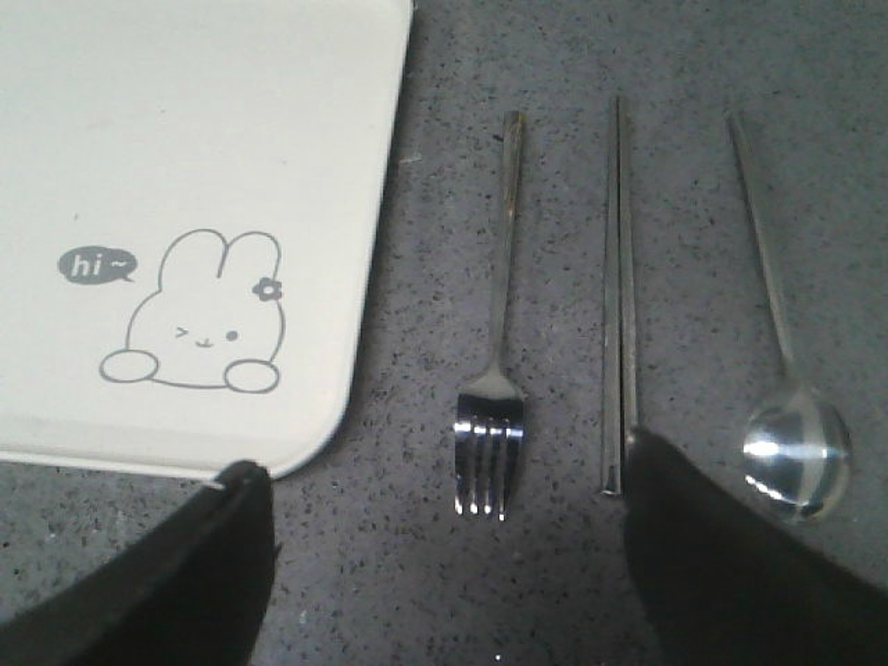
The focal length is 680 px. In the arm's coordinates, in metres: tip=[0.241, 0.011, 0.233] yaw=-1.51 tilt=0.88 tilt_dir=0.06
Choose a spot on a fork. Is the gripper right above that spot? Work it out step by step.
Fork: at (489, 429)
Going straight down, the gripper lands at: (459, 605)
Error right in the image ≈ 0.013 m
Error up in the image ≈ 0.057 m
Image right, in the arm's axes = (cos(yaw), sin(yaw)) = (cos(-1.51), sin(-1.51)) = (0.061, -0.998)
Image up, in the arm's axes = (-sin(yaw), cos(yaw)) = (0.998, 0.061)
Move = error right · image right + error up · image up = 0.013 · (0.061, -0.998) + 0.057 · (0.998, 0.061) = (0.058, -0.009) m
Target = tip + move = (0.241, 0.011) + (0.058, -0.009) = (0.299, 0.002) m
Distance to move = √(0.058² + (-0.009)²) = 0.059 m
Lined up (within 0.02 m)? 0.059 ≥ 0.02, so no
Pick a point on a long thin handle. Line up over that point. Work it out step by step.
Long thin handle: at (514, 124)
Going straight down, the gripper lands at: (459, 605)
Error right in the image ≈ 0.031 m
Error up in the image ≈ 0.203 m
Image right, in the arm's axes = (cos(yaw), sin(yaw)) = (cos(-1.51), sin(-1.51)) = (0.061, -0.998)
Image up, in the arm's axes = (-sin(yaw), cos(yaw)) = (0.998, 0.061)
Move = error right · image right + error up · image up = 0.031 · (0.061, -0.998) + 0.203 · (0.998, 0.061) = (0.204, -0.019) m
Target = tip + move = (0.241, 0.011) + (0.204, -0.019) = (0.445, -0.008) m
Distance to move = √(0.204² + (-0.019)²) = 0.205 m
Lined up already (within 0.02 m)? 0.205 ≥ 0.02, so no
